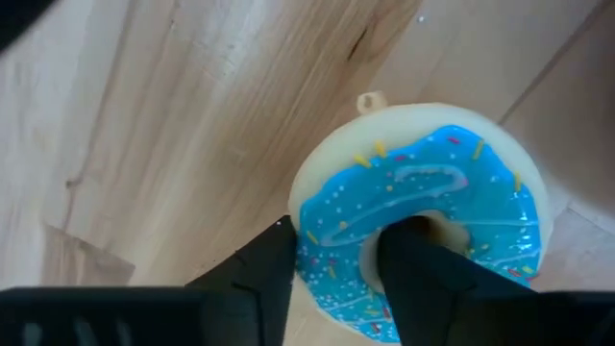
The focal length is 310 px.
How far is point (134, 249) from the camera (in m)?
0.130
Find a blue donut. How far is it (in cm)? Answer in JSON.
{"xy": [445, 174], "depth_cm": 7.9}
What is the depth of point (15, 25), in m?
0.097
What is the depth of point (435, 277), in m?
0.065
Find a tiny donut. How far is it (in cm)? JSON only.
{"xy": [419, 160], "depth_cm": 7.8}
